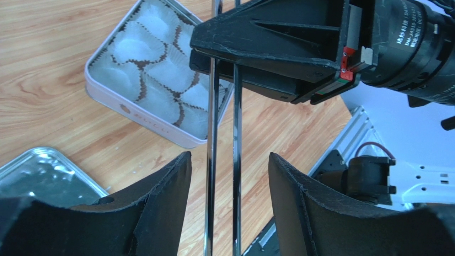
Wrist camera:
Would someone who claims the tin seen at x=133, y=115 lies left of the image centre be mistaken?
no
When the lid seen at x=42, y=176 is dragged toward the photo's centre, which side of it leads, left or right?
right
